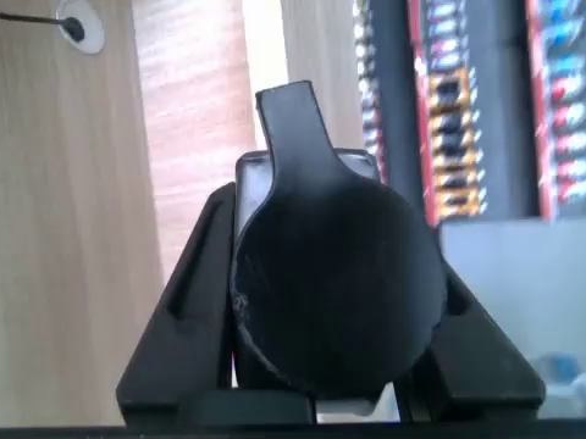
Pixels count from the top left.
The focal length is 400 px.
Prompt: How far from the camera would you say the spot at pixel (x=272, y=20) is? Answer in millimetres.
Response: roughly 237 millimetres

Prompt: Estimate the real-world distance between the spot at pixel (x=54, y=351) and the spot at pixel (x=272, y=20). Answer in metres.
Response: roughly 0.352 metres

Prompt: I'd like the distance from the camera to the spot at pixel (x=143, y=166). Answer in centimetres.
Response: roughly 48.1 centimetres

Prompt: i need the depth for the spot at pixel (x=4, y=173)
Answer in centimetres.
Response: roughly 32.8 centimetres

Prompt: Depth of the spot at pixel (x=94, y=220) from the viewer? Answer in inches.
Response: roughly 16.3 inches

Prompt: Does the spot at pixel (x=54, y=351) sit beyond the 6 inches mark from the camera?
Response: yes

